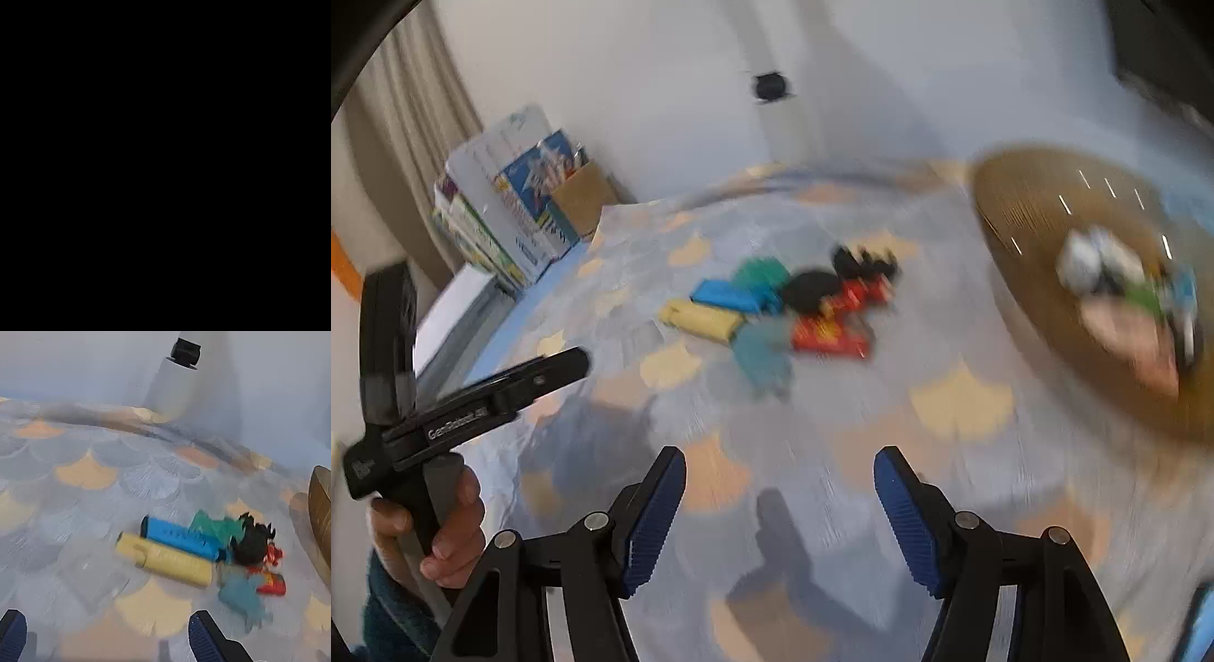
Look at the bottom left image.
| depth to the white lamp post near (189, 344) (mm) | 292 |
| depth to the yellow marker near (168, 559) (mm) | 200 |
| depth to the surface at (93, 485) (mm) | 245 |
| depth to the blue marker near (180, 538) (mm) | 222 |
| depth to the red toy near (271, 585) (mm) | 229 |
